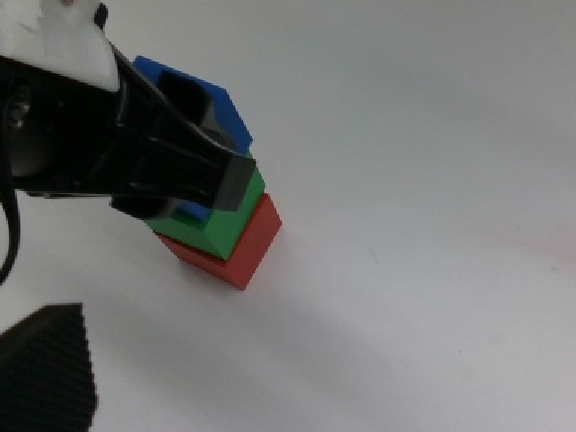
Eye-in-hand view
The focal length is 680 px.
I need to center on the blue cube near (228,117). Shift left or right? left
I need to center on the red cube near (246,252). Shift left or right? left
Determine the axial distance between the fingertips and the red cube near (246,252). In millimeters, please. roughly 251 millimeters
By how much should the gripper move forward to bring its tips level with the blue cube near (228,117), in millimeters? roughly 199 millimeters
